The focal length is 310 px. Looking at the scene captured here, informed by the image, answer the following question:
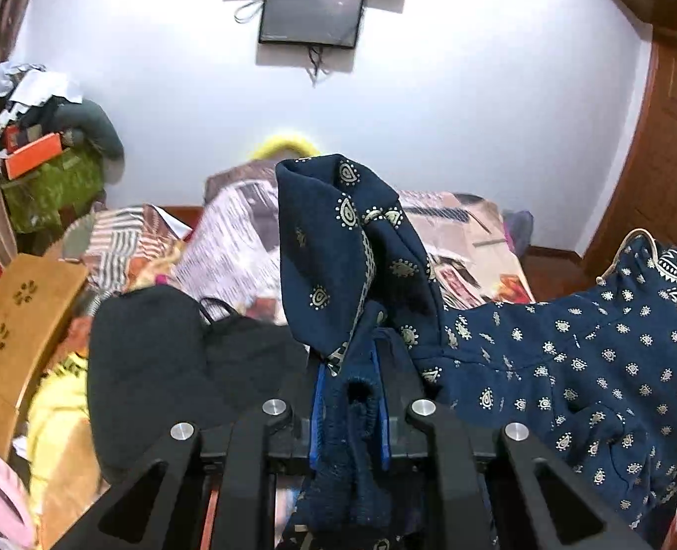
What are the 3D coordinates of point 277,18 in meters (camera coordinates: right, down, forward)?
(-0.246, -0.984, 0.843)

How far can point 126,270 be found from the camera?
651 millimetres

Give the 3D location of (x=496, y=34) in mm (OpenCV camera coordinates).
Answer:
(719, -1121, 935)

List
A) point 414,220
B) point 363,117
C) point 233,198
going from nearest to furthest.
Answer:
point 233,198 < point 414,220 < point 363,117

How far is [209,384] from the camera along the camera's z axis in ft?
0.971

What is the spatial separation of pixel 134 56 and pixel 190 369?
56.63 inches

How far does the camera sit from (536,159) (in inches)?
53.42

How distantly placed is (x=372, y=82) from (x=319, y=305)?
52.00 inches

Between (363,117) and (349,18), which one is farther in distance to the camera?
(363,117)

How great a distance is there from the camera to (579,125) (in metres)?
1.201

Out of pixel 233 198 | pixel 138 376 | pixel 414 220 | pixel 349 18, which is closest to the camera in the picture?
pixel 138 376

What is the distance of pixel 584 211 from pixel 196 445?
2.368 m

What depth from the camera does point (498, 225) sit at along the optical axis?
28.52 inches

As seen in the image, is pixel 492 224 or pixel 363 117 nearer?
pixel 492 224

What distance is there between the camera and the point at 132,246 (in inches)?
27.64

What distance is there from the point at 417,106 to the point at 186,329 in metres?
1.298

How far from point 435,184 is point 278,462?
5.104 feet

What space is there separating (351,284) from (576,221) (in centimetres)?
229.5

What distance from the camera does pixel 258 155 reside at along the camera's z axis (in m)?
1.248

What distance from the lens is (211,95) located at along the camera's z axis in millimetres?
1071

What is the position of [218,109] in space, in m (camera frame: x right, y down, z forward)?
(-0.533, -0.721, 1.117)

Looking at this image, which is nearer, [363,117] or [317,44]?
[317,44]

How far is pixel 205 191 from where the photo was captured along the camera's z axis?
0.592 metres
